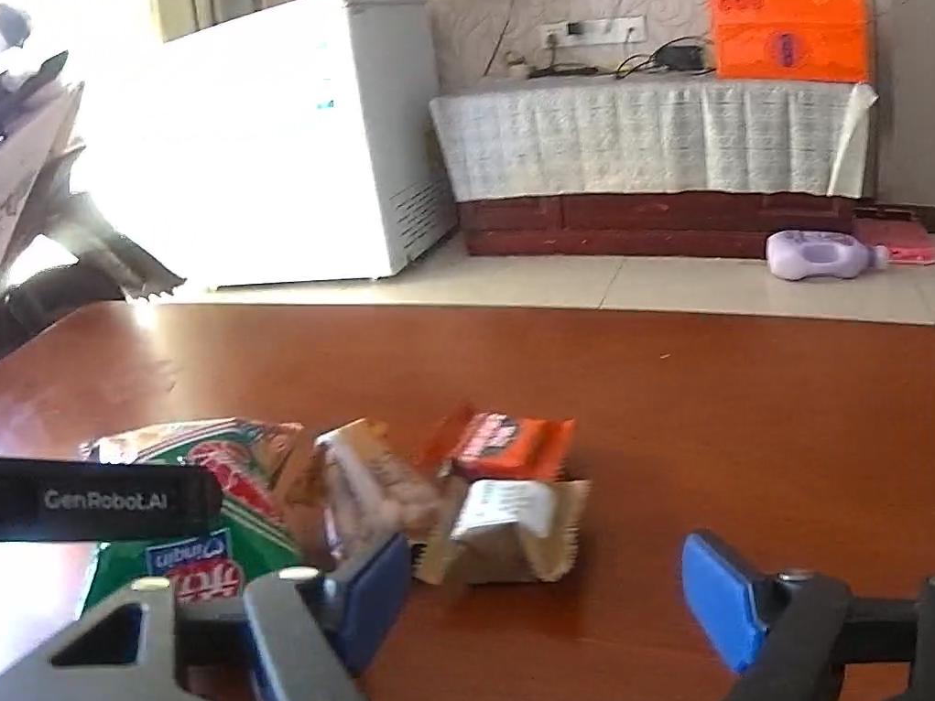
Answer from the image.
[request] Please report the distance between the lens and the green snack bag at column 258, row 461. In cm, please. No need to be exact. Write numbers in words.
[reply] Twenty-seven centimetres
[request] Need to know how long the small brown-and-white snack packet at column 502, row 532 is before moving on. In cm, please. No need to be exact. Write numbers in words.
[reply] Six centimetres
[request] Does the small brown-and-white snack packet at column 502, row 532 fit in 7 centimetres of space side to side? (Y/N)
[reply] Y
[request] what is distance of the small brown-and-white snack packet at column 502, row 532 to the camera
In cm, please. No need to be exact. Write numbers in words.
[reply] Twenty-six centimetres
